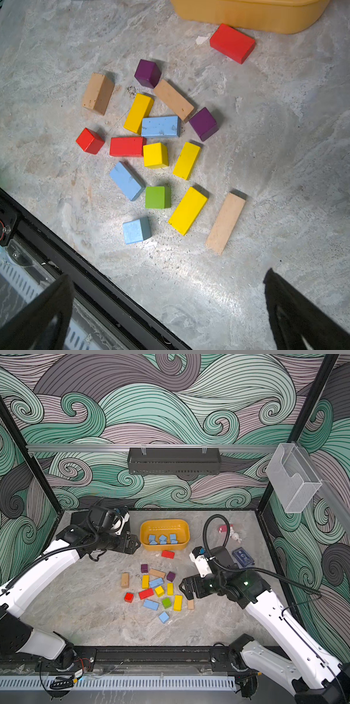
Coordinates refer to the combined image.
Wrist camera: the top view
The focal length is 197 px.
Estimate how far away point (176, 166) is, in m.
0.30
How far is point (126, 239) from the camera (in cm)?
29.1
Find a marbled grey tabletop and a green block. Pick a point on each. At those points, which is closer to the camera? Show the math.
Marbled grey tabletop: at (333, 152), depth ≈ 25.0 cm
Green block: at (157, 197), depth ≈ 28.7 cm
Depths: 25.0 < 28.7
Answer: marbled grey tabletop
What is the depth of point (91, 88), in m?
0.34
